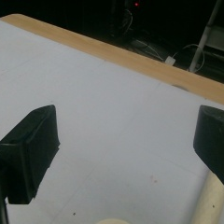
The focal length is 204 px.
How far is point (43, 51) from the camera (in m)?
0.42
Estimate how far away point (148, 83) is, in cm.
35.9
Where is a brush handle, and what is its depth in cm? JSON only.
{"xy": [211, 200], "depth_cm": 21.5}
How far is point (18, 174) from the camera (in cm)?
6.8
